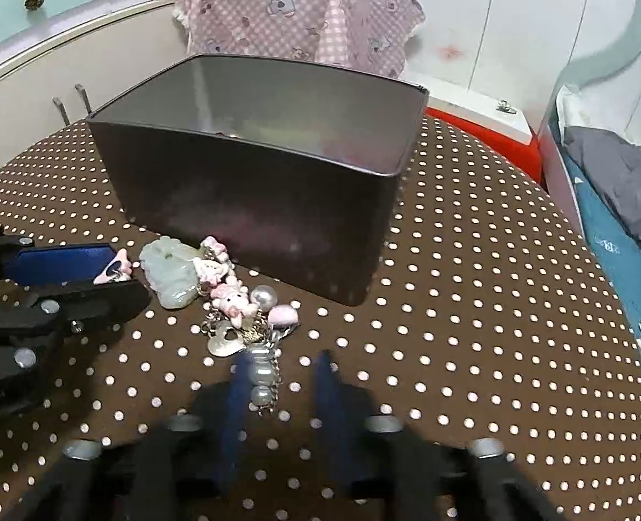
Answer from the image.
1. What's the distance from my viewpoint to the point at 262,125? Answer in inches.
8.0 in
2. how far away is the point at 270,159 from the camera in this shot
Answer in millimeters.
106 mm
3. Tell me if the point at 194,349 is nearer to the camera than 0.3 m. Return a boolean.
true
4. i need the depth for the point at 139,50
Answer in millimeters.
686 mm
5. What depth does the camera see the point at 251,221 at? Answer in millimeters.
132 mm
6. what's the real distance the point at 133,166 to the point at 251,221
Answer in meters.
0.064 m
